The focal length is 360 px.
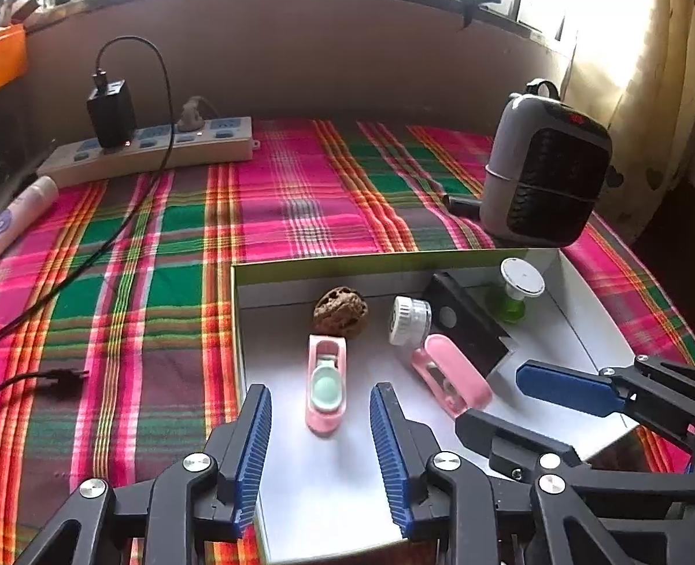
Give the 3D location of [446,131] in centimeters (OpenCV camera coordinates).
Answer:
(15.7, -23.6, 50.8)

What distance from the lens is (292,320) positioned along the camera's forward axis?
20.5 cm

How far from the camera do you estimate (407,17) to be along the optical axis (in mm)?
425

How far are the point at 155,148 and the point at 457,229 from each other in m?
0.30

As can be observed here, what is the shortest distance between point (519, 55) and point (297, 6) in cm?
40.2

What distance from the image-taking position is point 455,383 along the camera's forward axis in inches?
6.43

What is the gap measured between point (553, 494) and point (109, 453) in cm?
18.0

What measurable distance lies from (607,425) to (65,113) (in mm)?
687

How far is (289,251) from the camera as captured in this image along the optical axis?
24.8cm

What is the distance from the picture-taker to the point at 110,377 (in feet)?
0.53

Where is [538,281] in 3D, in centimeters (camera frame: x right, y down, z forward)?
(12.8, -0.2, 21.6)

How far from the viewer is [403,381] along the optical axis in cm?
18.7

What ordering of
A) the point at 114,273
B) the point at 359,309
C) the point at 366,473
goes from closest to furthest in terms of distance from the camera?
the point at 366,473 < the point at 359,309 < the point at 114,273

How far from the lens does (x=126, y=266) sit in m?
0.22

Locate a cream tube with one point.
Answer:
[2, 234]

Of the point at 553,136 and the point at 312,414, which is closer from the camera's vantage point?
the point at 312,414

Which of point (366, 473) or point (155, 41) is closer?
point (366, 473)

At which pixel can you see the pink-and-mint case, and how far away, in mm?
(327, 393), 151 mm

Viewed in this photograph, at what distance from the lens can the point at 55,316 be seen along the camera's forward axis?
0.18 meters
